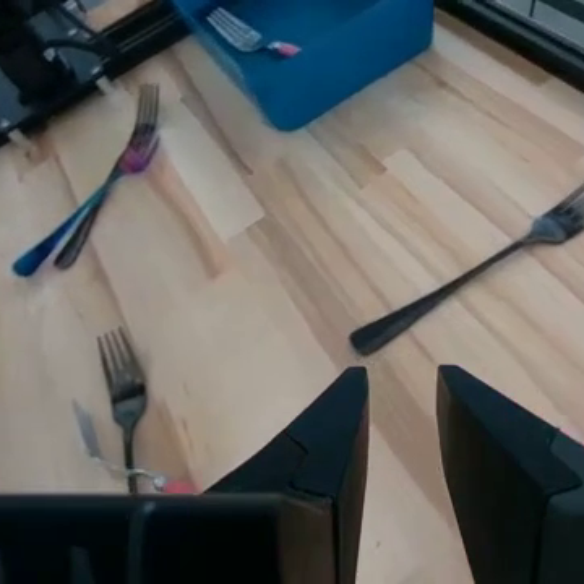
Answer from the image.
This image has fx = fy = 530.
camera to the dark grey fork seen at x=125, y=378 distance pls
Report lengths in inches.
14.2 in
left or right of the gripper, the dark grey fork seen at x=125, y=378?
Left
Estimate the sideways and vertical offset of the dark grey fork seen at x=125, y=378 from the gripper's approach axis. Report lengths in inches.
6.8 in left, then 4.9 in down
